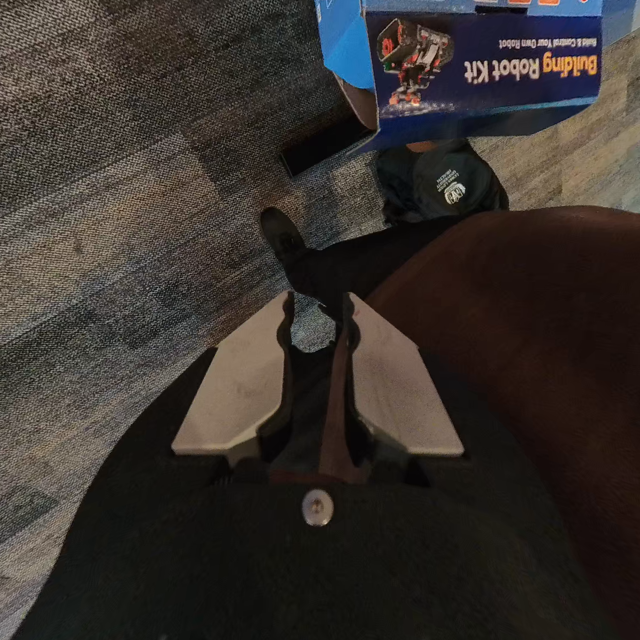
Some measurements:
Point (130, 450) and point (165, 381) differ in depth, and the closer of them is point (130, 450).
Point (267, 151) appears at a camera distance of 33.0 inches.
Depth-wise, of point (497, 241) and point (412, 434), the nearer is point (412, 434).
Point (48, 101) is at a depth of 25.1 inches.
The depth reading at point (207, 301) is 35.5 inches.
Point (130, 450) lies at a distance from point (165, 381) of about 39.6 inches.
